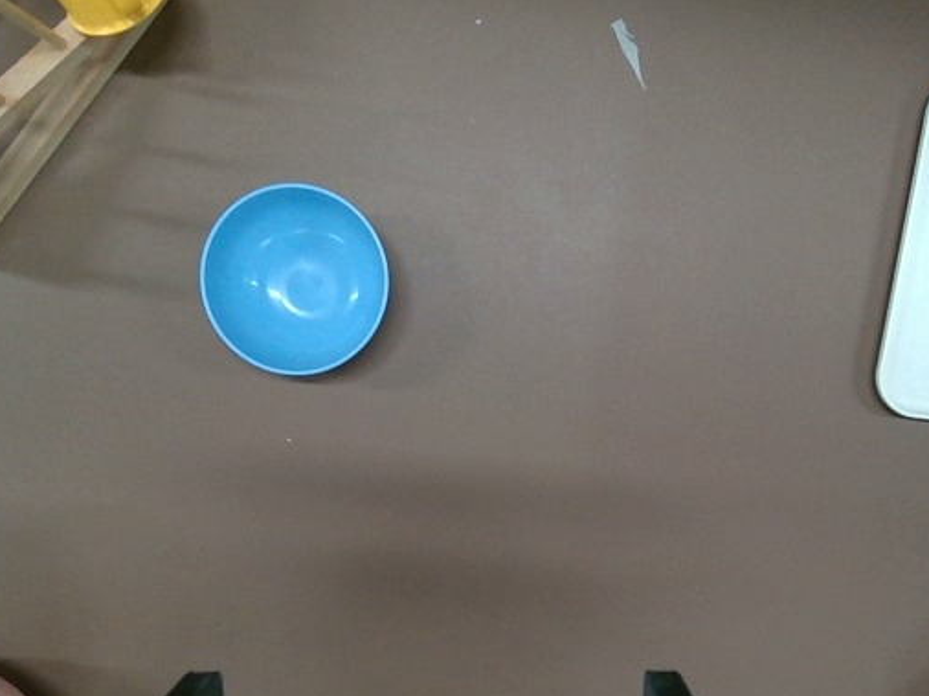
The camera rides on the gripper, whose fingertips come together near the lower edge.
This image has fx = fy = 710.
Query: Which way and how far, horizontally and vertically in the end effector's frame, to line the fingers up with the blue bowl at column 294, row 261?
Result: left: 13.2 cm, up: 14.7 cm
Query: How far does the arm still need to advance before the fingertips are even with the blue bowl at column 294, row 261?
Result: 38.9 cm
